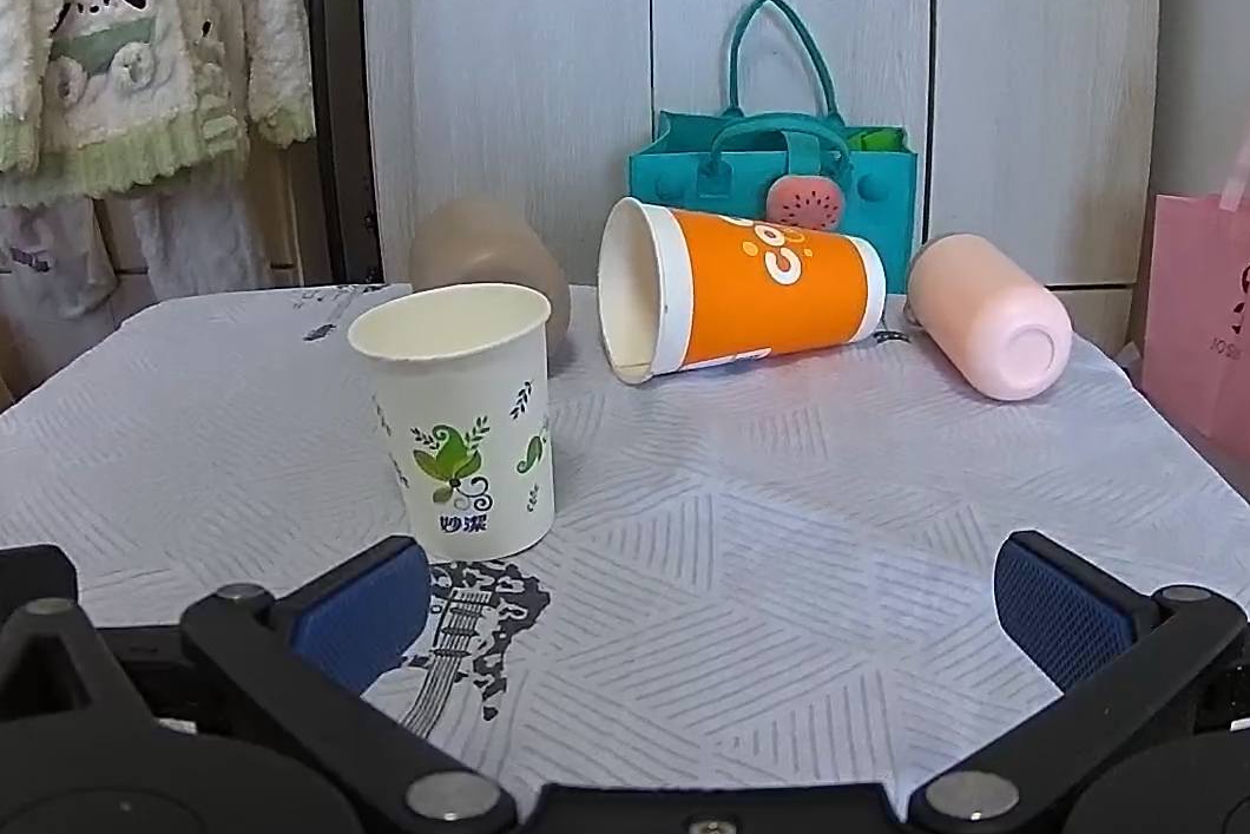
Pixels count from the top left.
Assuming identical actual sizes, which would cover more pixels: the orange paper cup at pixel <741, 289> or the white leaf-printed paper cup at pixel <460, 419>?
the white leaf-printed paper cup
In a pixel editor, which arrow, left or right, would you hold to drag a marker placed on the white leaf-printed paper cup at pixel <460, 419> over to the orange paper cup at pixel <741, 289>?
right
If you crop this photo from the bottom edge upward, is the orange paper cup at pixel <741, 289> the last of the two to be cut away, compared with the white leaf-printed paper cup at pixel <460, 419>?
yes
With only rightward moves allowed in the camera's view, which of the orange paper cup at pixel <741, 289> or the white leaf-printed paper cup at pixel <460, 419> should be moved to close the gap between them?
the white leaf-printed paper cup
